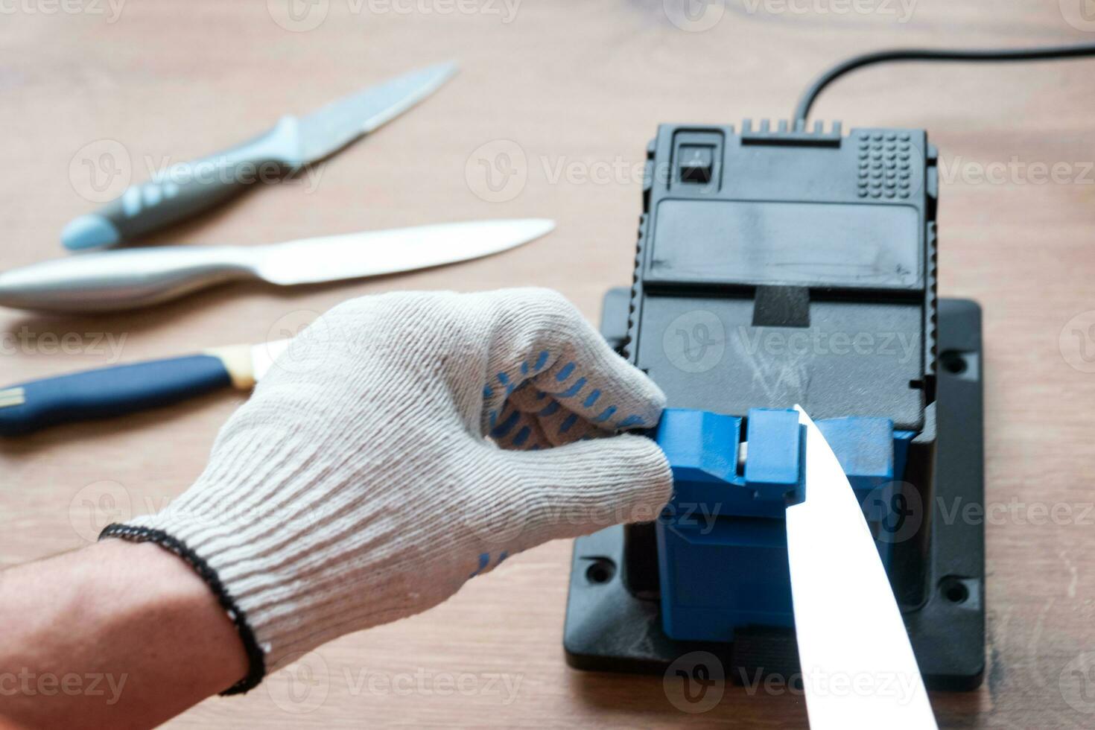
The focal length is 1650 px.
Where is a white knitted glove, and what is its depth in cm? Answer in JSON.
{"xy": [410, 464], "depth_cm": 53.7}
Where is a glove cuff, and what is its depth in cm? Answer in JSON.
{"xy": [217, 591], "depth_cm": 50.2}
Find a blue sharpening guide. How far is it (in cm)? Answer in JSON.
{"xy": [751, 511], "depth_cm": 55.6}
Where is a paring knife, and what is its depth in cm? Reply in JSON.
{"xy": [249, 158], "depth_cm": 78.2}
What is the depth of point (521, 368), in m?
0.561
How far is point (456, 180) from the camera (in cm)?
78.0
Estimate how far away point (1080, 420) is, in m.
0.674
